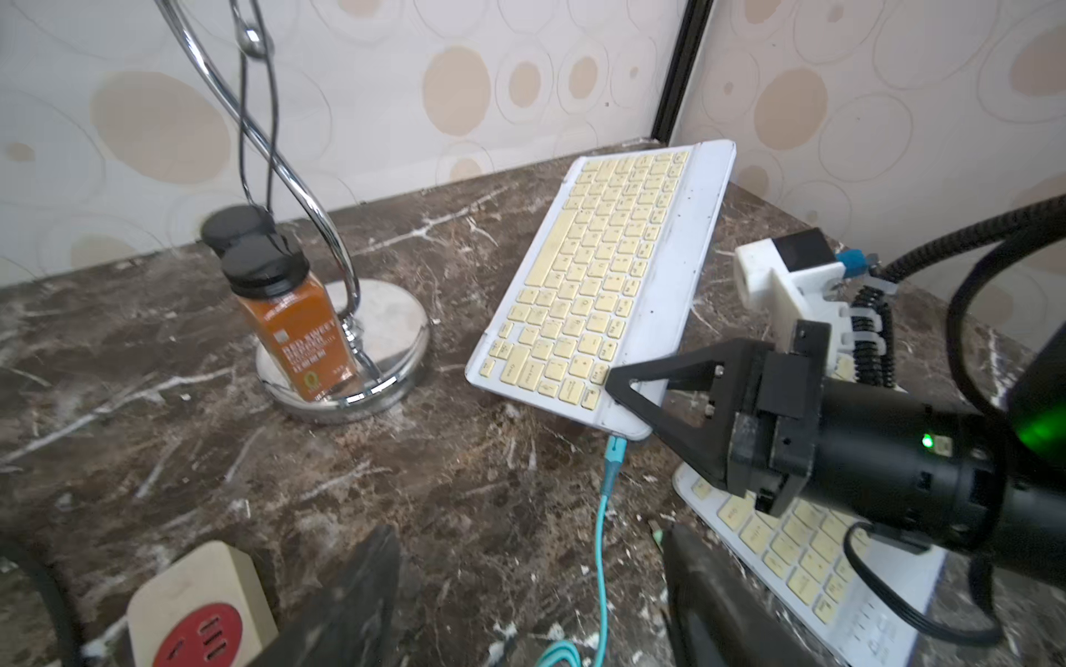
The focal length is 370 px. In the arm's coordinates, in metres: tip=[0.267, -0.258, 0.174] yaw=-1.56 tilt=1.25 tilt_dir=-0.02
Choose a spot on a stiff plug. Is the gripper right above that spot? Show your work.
Stiff plug: at (617, 451)
Where the gripper would land: (507, 647)
Error right in the picture ~ 0.059 m
Error up in the picture ~ 0.075 m
Picture right, in the arm's axes = (cos(yaw), sin(yaw)) = (cos(-1.56), sin(-1.56)) = (0.011, -1.000)
Picture up, in the arm's axes = (-sin(yaw), cos(yaw)) = (1.000, 0.011)
Move = error right * picture right + error up * picture up = 0.059 * (0.011, -1.000) + 0.075 * (1.000, 0.011) = (0.076, -0.058) m
New position = tip + move = (0.267, -0.258) + (0.076, -0.058) = (0.343, -0.316) m
Length of the move = sqrt(0.076**2 + (-0.058)**2) = 0.096 m
Lined up (within 0.02 m)? 0.096 >= 0.02, so no
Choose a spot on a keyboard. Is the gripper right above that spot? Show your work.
Keyboard: at (606, 275)
Where the gripper would land: (507, 647)
Error right in the picture ~ 0.066 m
Error up in the picture ~ 0.198 m
Picture right, in the arm's axes = (cos(yaw), sin(yaw)) = (cos(-1.56), sin(-1.56)) = (0.011, -1.000)
Picture up, in the arm's axes = (-sin(yaw), cos(yaw)) = (1.000, 0.011)
Move = error right * picture right + error up * picture up = 0.066 * (0.011, -1.000) + 0.198 * (1.000, 0.011) = (0.199, -0.064) m
New position = tip + move = (0.267, -0.258) + (0.199, -0.064) = (0.466, -0.322) m
Length of the move = sqrt(0.199**2 + (-0.064)**2) = 0.209 m
Lined up (within 0.02 m)? 0.209 >= 0.02, so no
